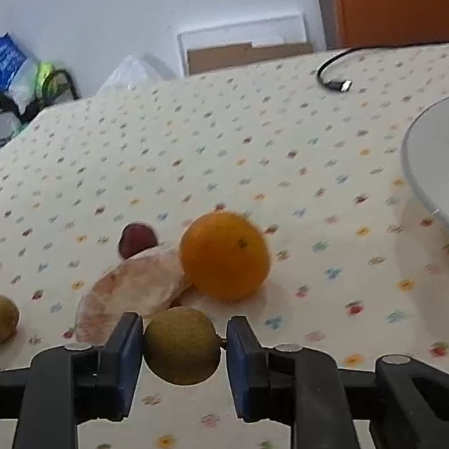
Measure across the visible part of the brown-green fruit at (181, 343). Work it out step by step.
True size ≈ 2.1 cm
Edge pixels: (181, 307), (181, 385)
Apparent size = 385 - 307 = 78 px
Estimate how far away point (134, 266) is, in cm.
25.4
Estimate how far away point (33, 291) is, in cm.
29.0
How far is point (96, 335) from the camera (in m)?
0.23
